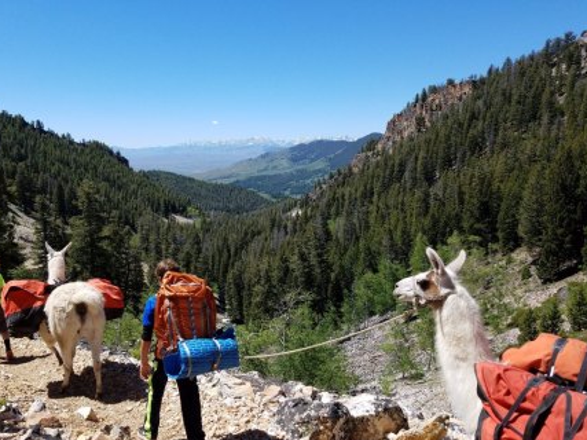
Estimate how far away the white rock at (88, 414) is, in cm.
668.0
